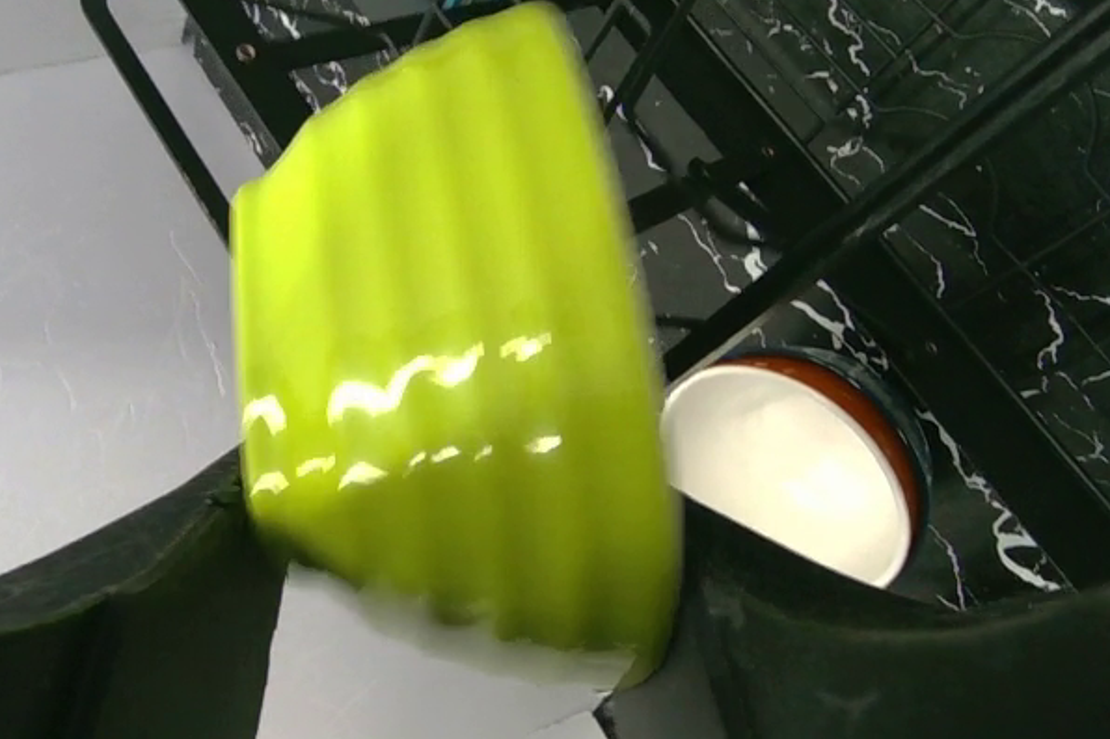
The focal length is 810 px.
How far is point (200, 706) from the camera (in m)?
0.092
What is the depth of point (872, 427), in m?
0.309
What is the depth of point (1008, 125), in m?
0.096
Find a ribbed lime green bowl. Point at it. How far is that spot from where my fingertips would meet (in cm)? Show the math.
Where the fingertips would meet: at (434, 444), depth ~ 14.9 cm
Ribbed lime green bowl: at (455, 322), depth ~ 9.2 cm
Forward = object depth - fingertip depth = 9.2 - 14.9 = -5.7 cm
Right of the fingertips ~ 0.3 cm
Down from the fingertips ~ -2.1 cm
Distance = sqrt(forward**2 + right**2 + down**2) = sqrt((-5.7)**2 + 0.3**2 + (-2.1)**2) = 6.1 cm
